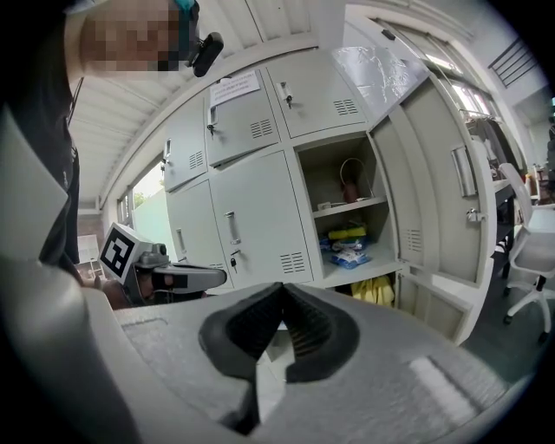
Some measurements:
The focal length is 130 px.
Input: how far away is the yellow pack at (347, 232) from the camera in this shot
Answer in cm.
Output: 59.1 cm
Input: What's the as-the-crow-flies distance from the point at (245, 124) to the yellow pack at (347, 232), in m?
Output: 0.630 m
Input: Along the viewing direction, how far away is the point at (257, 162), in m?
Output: 0.402 m
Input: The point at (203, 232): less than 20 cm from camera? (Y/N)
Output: N
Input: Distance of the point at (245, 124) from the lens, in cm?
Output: 39.4 cm
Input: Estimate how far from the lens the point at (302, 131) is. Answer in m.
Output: 0.368 m
